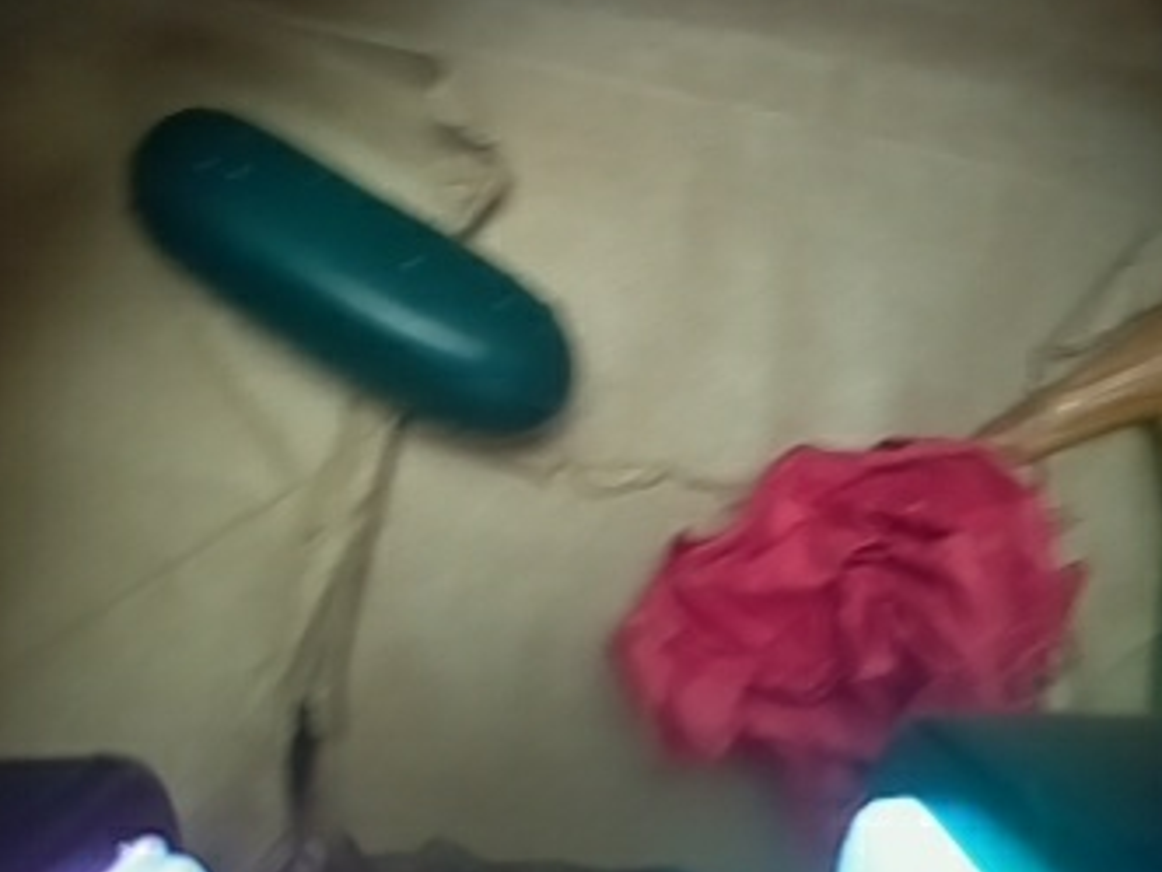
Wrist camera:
> Scanning the picture right to left like Arabic text, which would you reach first, the dark green oblong capsule at pixel (x=299, y=246) or the red flower at pixel (x=890, y=583)?
the red flower
> Were this image turned on its side clockwise, would the dark green oblong capsule at pixel (x=299, y=246) be shown above or below the red flower at pixel (x=890, y=583)?
above
